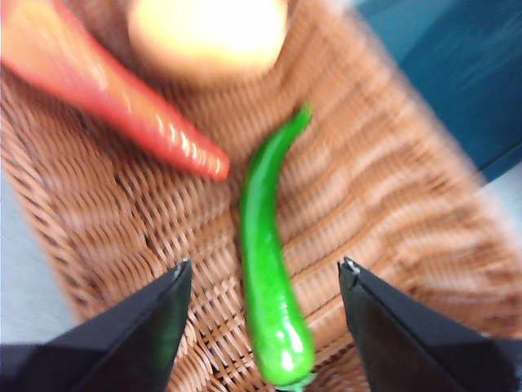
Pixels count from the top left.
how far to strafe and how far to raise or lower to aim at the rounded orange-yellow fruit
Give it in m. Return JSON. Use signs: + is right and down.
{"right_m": -0.032, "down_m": -0.084}
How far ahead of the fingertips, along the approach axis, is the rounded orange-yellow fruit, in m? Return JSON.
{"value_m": 0.108}
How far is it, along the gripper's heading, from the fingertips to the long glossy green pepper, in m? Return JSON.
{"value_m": 0.059}
